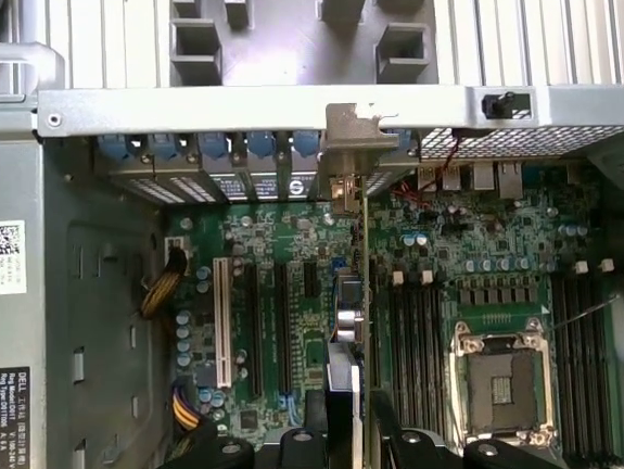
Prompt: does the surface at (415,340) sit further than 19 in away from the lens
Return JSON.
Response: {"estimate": false}

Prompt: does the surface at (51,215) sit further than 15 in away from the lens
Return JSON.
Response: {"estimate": false}

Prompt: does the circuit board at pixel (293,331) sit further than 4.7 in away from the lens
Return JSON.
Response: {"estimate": true}

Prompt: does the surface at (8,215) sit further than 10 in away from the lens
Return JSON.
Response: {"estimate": false}

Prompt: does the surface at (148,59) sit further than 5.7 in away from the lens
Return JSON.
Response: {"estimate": true}

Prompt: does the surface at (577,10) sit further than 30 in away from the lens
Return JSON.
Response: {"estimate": false}

